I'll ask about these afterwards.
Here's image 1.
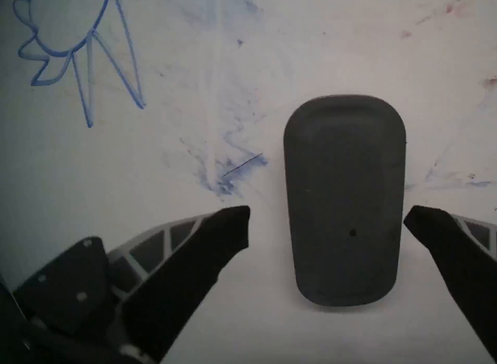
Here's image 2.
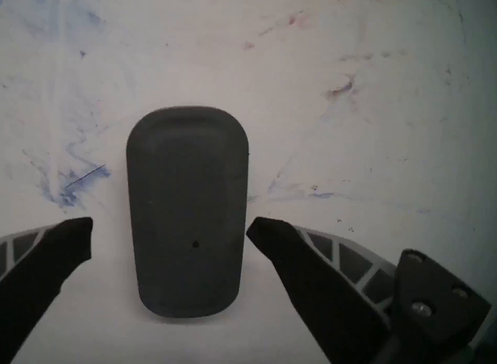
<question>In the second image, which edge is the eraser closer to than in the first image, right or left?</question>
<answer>left</answer>
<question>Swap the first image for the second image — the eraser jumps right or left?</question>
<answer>left</answer>
